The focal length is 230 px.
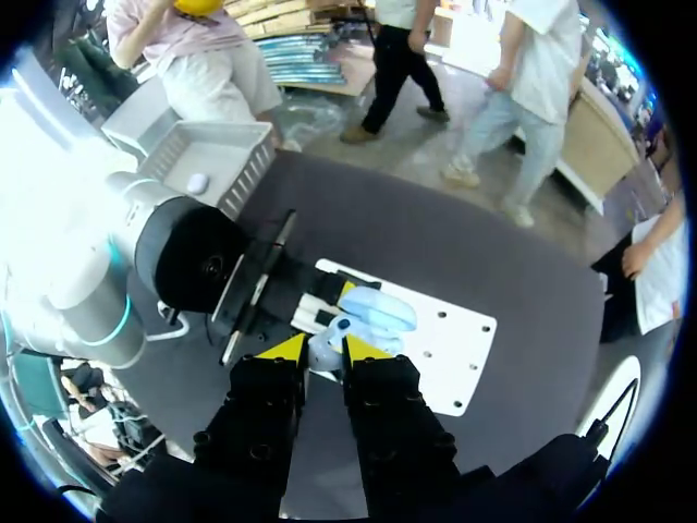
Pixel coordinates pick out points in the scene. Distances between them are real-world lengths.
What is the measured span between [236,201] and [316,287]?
0.938ft

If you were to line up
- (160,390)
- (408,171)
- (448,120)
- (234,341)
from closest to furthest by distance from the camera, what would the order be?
(234,341) → (160,390) → (408,171) → (448,120)

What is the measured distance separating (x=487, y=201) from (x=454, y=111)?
32.45 inches

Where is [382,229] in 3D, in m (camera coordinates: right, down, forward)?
(0.074, -0.039, 0.353)

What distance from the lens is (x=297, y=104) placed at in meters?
1.52

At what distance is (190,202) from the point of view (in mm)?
109

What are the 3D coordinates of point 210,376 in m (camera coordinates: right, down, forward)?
(-0.207, 0.204, 0.305)

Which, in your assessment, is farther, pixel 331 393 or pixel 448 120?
pixel 448 120

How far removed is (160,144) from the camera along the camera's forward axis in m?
0.41

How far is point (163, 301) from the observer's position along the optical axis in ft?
0.33

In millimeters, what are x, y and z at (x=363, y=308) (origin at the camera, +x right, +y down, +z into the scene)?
(16, 31, 126)

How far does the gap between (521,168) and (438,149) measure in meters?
0.66

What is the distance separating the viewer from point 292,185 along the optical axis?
395mm

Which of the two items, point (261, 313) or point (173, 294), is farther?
point (261, 313)

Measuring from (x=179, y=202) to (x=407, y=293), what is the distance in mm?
293

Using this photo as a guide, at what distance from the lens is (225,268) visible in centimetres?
14.3

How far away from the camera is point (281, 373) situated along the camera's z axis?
3.17 inches

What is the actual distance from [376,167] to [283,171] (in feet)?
3.18

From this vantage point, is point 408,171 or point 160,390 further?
point 408,171

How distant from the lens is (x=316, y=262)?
0.35m

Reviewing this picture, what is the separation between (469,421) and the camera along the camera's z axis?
0.794ft

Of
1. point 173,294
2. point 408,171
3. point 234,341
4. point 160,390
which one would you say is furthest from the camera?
point 408,171

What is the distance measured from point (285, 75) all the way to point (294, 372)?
1.85 m
